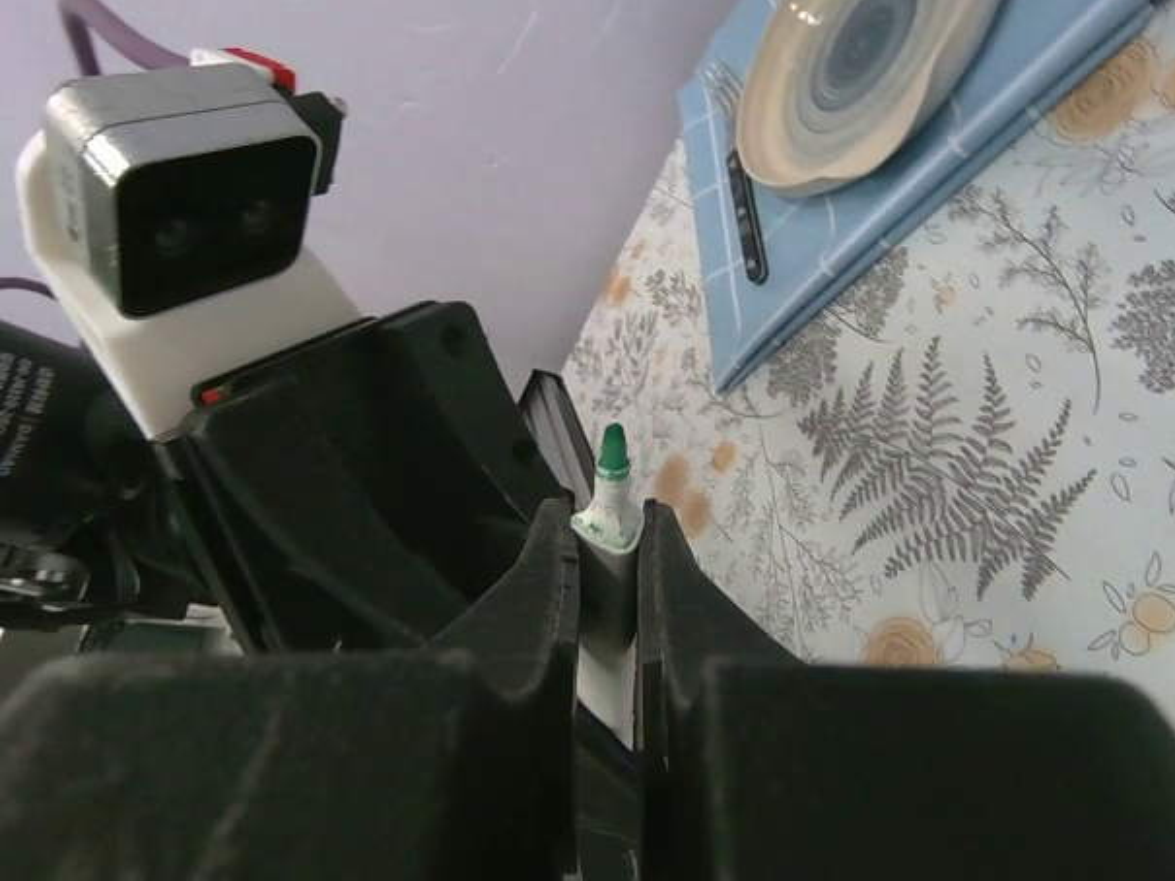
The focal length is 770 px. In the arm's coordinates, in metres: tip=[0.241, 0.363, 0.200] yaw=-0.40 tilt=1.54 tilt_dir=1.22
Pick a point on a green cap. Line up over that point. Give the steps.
Green cap: at (614, 462)
Where the gripper would land: (1143, 676)
Error right in the picture: about 0.030 m (measured parallel to the ground, though from here the point appears left of the landing spot)
Error up in the picture: about -0.010 m (measured parallel to the ground, though from here the point appears above the landing spot)
Picture right, in the arm's axes = (cos(yaw), sin(yaw)) = (cos(-0.40), sin(-0.40)) = (0.921, -0.389)
Picture up, in the arm's axes = (-sin(yaw), cos(yaw)) = (0.389, 0.921)
Move = error right * picture right + error up * picture up = 0.030 * (0.921, -0.389) + (-0.010) * (0.389, 0.921) = (0.024, -0.021) m
Target = tip + move = (0.241, 0.363) + (0.024, -0.021) = (0.265, 0.342) m
Length of the move = sqrt(0.024^2 + (-0.021)^2) = 0.032 m
Already lined up (within 0.02 m)? 0.032 >= 0.02, so no
